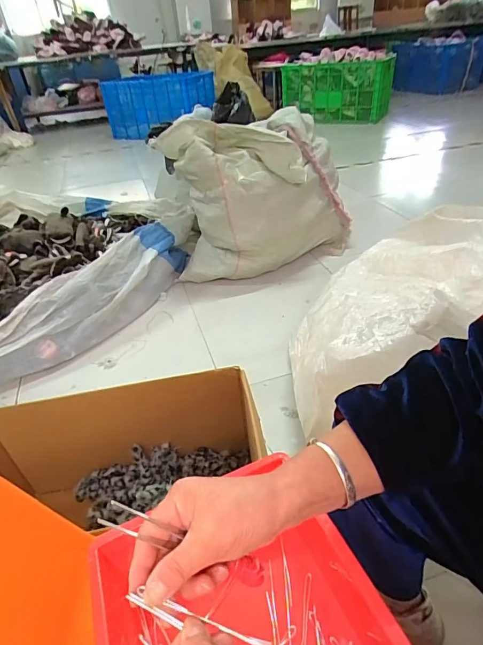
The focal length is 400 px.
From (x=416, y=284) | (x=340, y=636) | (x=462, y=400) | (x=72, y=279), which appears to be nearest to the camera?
(x=462, y=400)

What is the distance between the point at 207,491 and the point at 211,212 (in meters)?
1.206

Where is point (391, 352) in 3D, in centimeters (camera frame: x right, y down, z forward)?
(23.8, 4.7, 63.7)

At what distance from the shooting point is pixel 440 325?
0.586 m

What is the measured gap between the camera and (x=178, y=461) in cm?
90.4

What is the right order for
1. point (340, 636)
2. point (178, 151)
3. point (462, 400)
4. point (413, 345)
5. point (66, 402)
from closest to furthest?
point (462, 400) → point (340, 636) → point (413, 345) → point (66, 402) → point (178, 151)

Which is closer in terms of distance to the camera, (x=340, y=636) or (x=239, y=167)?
(x=340, y=636)

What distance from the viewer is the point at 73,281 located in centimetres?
126.6

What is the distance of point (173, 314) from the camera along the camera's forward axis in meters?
1.445

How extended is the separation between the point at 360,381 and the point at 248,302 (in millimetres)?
797

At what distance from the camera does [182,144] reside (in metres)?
1.339

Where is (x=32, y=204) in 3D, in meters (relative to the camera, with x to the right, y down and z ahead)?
(-0.951, -0.538, 1.825)

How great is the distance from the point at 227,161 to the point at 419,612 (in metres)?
1.280

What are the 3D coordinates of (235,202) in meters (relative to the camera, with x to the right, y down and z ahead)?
(-0.021, -0.413, 1.381)

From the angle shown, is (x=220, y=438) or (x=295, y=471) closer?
(x=295, y=471)

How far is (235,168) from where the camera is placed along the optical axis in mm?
1363

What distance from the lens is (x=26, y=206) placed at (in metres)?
1.811

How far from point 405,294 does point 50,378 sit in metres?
1.055

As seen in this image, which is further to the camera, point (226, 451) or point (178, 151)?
point (178, 151)

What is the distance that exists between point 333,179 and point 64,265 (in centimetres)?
113.1

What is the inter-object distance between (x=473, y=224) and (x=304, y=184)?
621 mm

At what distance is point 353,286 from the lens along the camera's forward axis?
3.490 ft

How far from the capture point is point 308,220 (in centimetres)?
160.3
